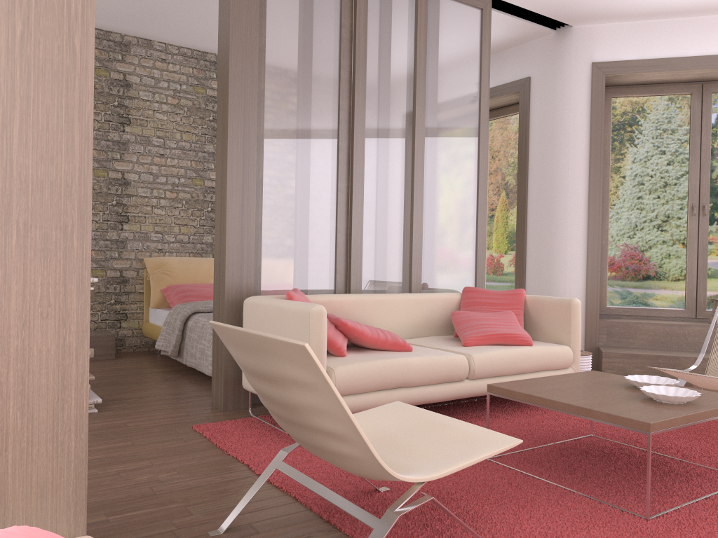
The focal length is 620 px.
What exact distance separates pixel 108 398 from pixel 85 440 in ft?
11.7

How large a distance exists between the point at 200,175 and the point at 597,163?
407 centimetres

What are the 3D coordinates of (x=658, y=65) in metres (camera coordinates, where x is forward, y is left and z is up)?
(5.63, -2.71, 1.84)

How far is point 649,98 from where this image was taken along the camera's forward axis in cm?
601

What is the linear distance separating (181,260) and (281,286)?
2.57 m

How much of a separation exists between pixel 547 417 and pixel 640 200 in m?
3.04

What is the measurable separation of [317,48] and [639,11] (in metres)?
3.04

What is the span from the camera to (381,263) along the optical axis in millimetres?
4743

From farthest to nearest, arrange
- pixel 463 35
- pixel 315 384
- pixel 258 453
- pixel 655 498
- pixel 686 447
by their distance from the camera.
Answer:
pixel 463 35 → pixel 686 447 → pixel 258 453 → pixel 655 498 → pixel 315 384

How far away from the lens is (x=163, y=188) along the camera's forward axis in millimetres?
6560

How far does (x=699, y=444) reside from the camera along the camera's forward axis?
3406 millimetres

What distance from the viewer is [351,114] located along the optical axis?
466 centimetres

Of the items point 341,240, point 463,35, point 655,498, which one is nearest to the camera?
point 655,498

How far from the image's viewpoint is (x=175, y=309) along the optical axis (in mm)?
5437

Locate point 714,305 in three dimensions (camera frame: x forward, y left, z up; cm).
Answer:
(570, -326, -33)

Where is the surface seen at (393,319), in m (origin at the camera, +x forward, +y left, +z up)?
(4.42, -0.24, -0.36)

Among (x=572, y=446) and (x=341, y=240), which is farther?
(x=341, y=240)

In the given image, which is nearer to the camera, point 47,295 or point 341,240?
point 47,295

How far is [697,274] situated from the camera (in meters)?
5.91

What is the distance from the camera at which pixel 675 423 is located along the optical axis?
8.09ft

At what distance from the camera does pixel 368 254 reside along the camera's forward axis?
467cm

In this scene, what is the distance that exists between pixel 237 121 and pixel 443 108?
5.94 feet

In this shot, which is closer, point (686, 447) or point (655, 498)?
point (655, 498)
